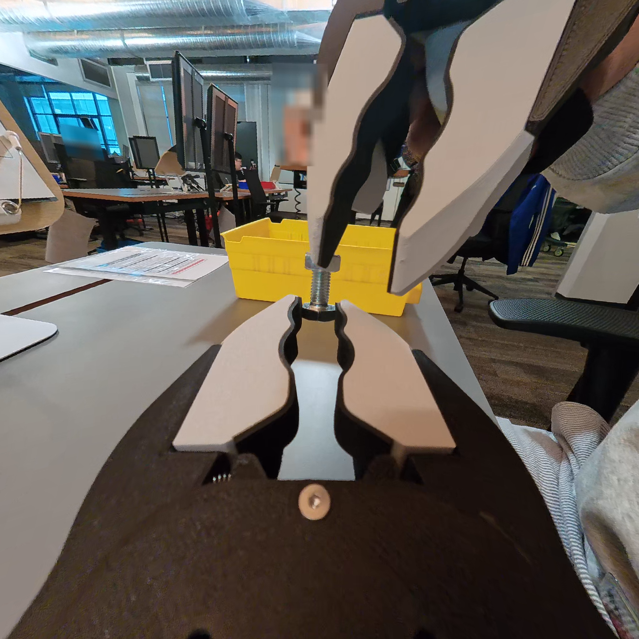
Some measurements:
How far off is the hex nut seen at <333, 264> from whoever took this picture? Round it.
12 cm
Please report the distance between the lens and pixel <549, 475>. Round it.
26 cm
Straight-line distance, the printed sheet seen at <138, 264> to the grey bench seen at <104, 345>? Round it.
33 cm
